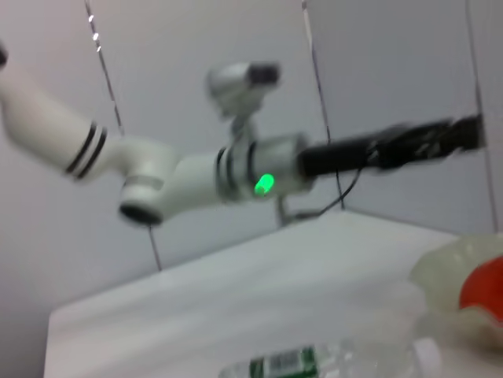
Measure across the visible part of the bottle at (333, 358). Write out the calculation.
True span ≈ 14.0 cm
Endpoints: (258, 358), (440, 358)
Span in the image = 440 − 258 = 182 px
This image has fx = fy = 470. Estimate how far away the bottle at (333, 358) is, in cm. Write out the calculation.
Distance = focal length × true span / span in the image = 470 × 14.0 / 182 = 36.2 cm
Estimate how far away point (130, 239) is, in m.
0.847
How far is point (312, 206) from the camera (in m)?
0.982
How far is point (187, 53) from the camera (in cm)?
84.0
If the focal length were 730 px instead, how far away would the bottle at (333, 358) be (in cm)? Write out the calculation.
Distance = focal length × true span / span in the image = 730 × 14.0 / 182 = 56.2 cm
